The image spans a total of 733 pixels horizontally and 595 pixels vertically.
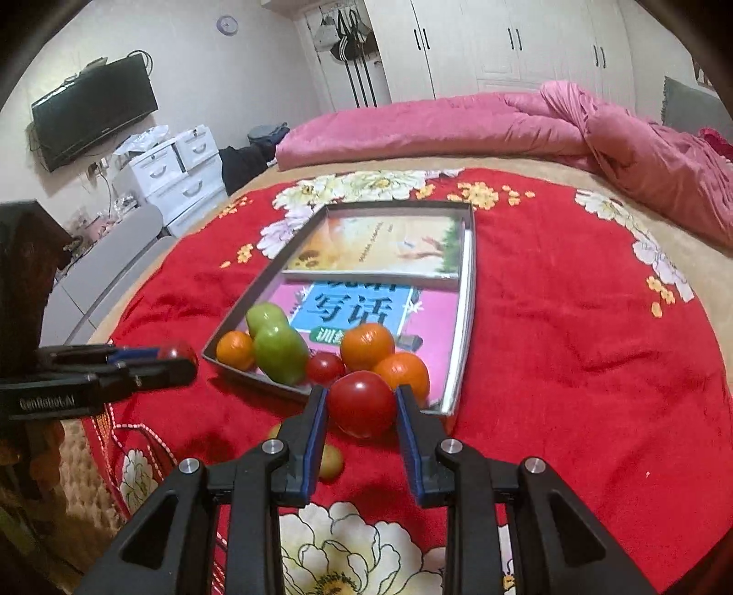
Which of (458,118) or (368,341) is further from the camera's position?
(458,118)

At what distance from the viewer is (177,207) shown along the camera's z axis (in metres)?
1.14

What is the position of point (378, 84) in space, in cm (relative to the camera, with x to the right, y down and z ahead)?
(16.4, -262.2, 230.4)

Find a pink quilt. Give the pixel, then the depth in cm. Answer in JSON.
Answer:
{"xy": [458, 123], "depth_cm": 56.0}

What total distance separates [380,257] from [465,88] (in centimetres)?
250.0

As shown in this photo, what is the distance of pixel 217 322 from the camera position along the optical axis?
0.33 metres

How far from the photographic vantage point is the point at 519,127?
491mm

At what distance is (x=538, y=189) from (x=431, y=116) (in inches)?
17.00

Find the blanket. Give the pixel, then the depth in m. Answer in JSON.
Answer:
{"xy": [572, 366], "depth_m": 0.181}

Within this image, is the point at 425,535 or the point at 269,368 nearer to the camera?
the point at 425,535

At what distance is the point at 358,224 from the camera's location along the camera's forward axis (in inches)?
14.91

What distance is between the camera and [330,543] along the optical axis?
0.14m

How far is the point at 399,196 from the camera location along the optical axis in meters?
0.43

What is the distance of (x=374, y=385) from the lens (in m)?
0.11

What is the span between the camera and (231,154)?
1358 millimetres

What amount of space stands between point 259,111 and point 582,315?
8.985 ft

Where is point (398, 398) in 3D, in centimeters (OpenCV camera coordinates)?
(1.4, 3.1, 10.8)

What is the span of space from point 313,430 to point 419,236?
11.58 inches

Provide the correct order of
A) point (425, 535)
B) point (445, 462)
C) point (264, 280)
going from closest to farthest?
point (445, 462) → point (425, 535) → point (264, 280)
